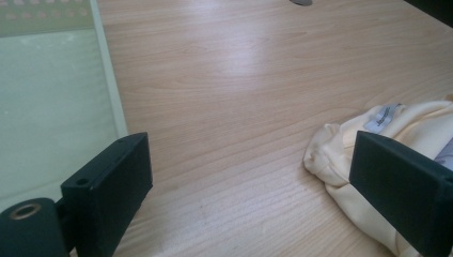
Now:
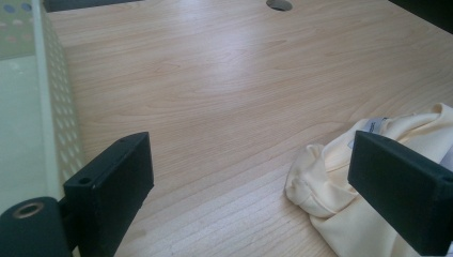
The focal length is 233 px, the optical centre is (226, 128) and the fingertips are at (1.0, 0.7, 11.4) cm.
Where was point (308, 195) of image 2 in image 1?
[325, 164]
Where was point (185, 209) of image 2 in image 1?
[212, 171]
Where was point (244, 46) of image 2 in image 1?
[266, 35]
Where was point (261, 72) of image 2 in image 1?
[282, 59]
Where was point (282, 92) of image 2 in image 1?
[302, 78]
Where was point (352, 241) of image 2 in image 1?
[364, 205]
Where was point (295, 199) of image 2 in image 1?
[313, 169]
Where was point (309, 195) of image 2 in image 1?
[326, 165]
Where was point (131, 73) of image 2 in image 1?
[162, 52]
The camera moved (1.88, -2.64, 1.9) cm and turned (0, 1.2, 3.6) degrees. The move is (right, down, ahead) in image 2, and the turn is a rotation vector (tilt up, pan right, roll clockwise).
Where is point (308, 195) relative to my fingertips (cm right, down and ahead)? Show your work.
Match in image 1: (325, 164)
Lens distortion: small
Without the rotation = (325, 164) rotated by (0, -1.2, -3.6) degrees = (321, 158)
Parallax in y = 158 − 195 = -37 px
Pixels from centre = 158 − 128 = 30 px
Depth = (focal length × move down − pixels from centre × move ahead) ÷ parallax = (233 × (-2.64) − 30 × 1.9) ÷ (-37) = (-615.12 − 57) ÷ (-37) = -672.12 ÷ (-37) = 18.2 cm
Right of the camera = (x − centre x) × depth ÷ focal length = (308 − 226) × 18.2 ÷ 233 = 6.4 cm
Down from the camera = (y − centre y) × depth ÷ focal length = (195 − 128) × 18.2 ÷ 233 = 5.2 cm
From the fingertips = (right, down, depth) − fingertips = (6.4, 5.2, 18.2) − (1.0, 0.7, 11.4) = (5.4, 4.5, 6.8) cm
Would closing now pinch that exact spot? no
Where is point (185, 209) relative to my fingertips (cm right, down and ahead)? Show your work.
Match in image 1: (212, 171)
Lens distortion: small
Without the rotation = (212, 171) rotated by (0, -1.2, -3.6) degrees = (210, 172)
Parallax in y = 172 − 209 = -37 px
Pixels from centre = 172 − 128 = 44 px
Depth = (focal length × move down − pixels from centre × move ahead) ÷ parallax = (233 × (-2.64) − 44 × 1.9) ÷ (-37) = (-615.12 − 83.6) ÷ (-37) = -698.72 ÷ (-37) = 18.9 cm
Right of the camera = (x − centre x) × depth ÷ focal length = (185 − 226) × 18.9 ÷ 233 = -3.3 cm
Down from the camera = (y − centre y) × depth ÷ focal length = (209 − 128) × 18.9 ÷ 233 = 6.6 cm
From the fingertips = (right, down, depth) − fingertips = (-3.3, 6.6, 18.9) − (1.0, 0.7, 11.4) = (-4.3, 5.9, 7.5) cm
Would closing now pinch that exact spot? no
